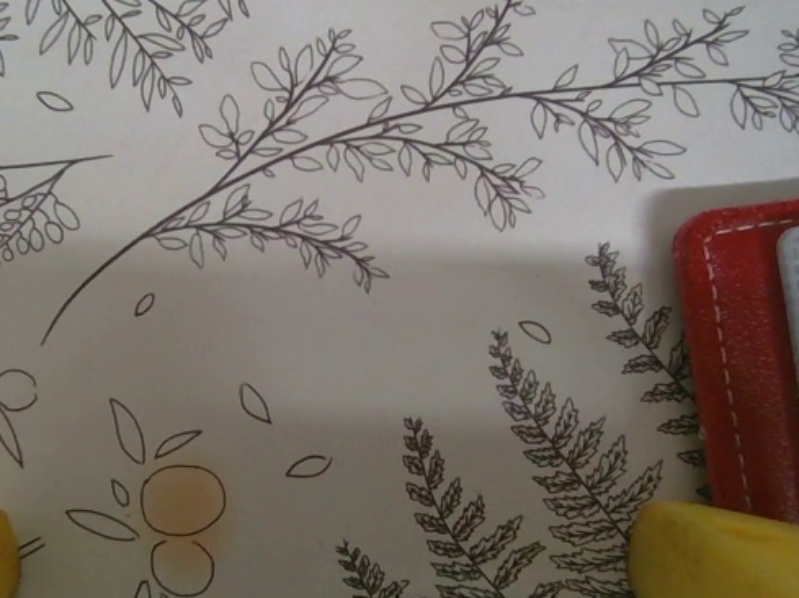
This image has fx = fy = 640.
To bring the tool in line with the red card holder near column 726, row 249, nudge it right.
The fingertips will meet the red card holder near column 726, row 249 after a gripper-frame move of 2.2 inches to the right, 1.6 inches up and 0.6 inches forward.
